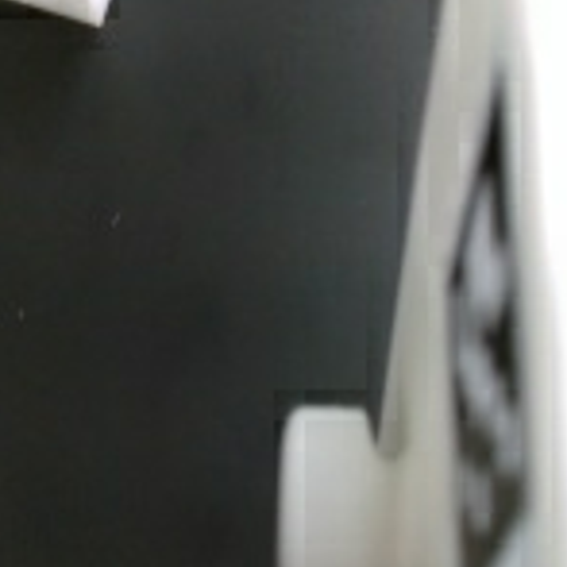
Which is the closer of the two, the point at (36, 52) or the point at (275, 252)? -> The closer one is the point at (275, 252).
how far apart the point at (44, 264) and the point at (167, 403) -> 0.043 meters
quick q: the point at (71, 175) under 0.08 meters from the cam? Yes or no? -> No.
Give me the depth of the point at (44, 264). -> 0.168 meters.
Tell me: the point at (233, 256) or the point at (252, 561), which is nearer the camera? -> It's the point at (252, 561).
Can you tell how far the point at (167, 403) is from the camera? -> Maybe 0.152 meters.
